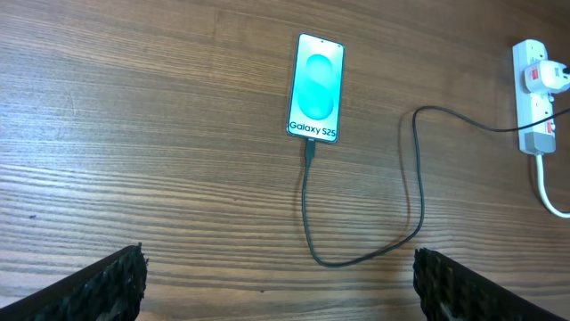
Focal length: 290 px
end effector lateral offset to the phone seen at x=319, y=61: 46mm to the right
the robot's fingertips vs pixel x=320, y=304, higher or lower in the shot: higher
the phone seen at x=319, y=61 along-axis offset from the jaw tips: 345mm
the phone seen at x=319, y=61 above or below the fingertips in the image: above
